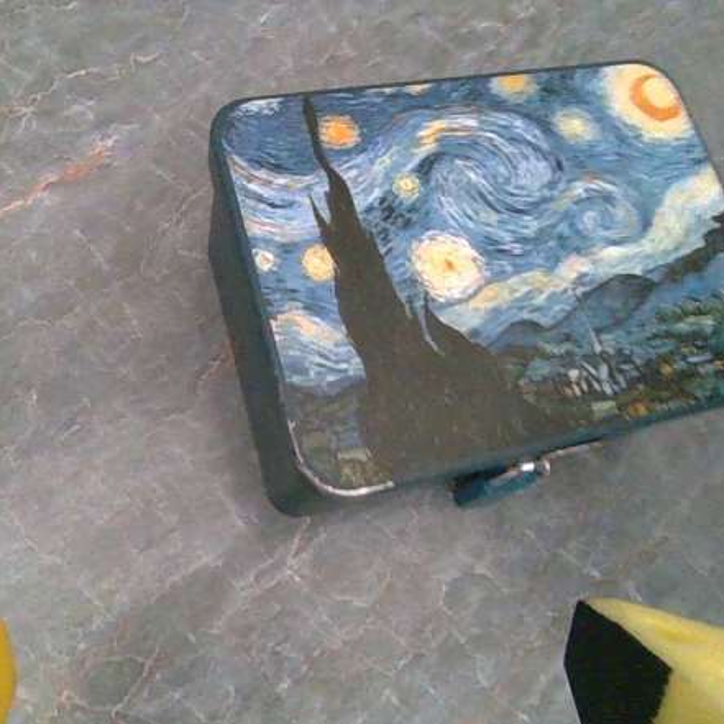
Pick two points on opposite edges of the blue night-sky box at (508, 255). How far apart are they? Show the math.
Physical size ≈ 14.2 cm
Opposite edges: (491, 73), (531, 484)
Apparent size = √((531 - 491)² + (484 - 73)²) = 413 px
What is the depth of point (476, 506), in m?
0.251
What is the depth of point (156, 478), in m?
0.238
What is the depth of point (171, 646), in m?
0.223
